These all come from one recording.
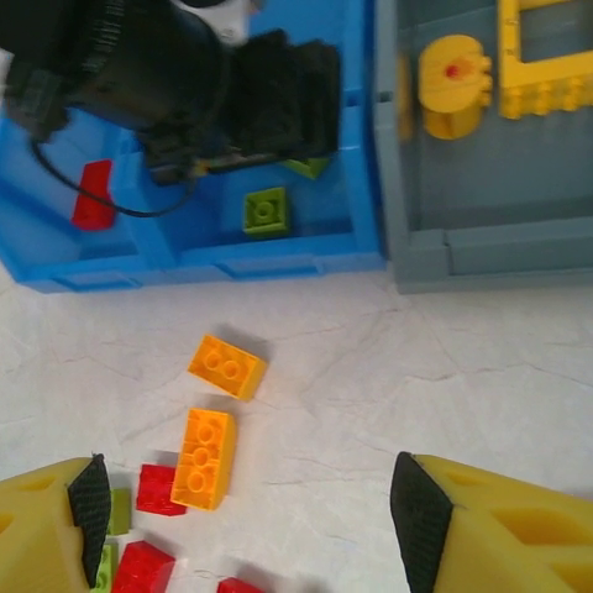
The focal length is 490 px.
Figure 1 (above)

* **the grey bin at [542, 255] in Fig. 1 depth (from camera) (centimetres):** 25.0
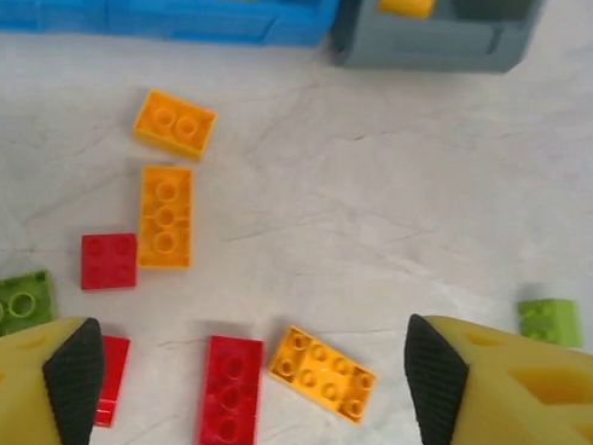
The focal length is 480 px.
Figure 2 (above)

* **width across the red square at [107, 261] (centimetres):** 3.1
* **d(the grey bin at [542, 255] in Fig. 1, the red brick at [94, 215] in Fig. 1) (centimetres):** 35.6
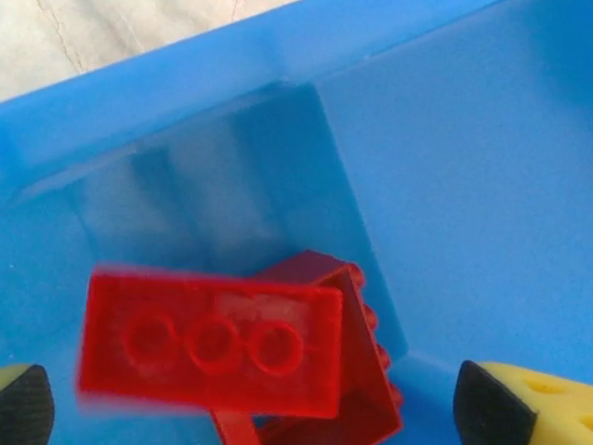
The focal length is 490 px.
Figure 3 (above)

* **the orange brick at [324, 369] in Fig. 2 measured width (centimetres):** 3.2
